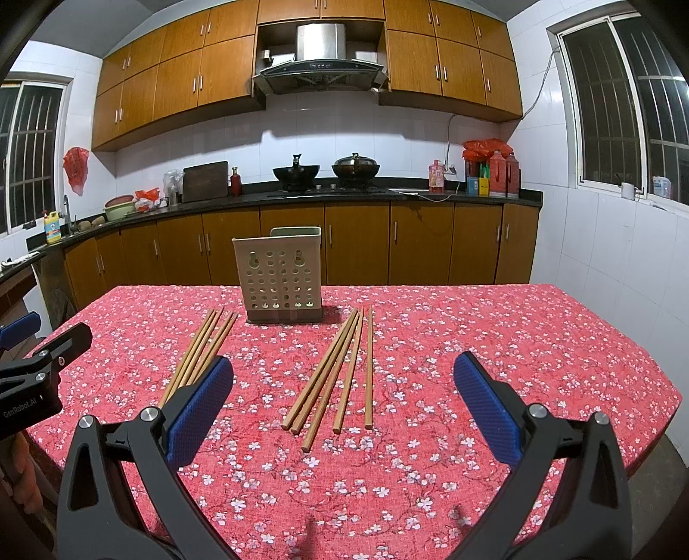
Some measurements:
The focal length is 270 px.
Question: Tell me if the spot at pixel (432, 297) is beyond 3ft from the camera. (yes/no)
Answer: no

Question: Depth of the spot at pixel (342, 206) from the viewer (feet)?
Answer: 4.8ft

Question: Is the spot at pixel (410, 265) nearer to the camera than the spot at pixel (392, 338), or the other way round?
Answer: the spot at pixel (392, 338)

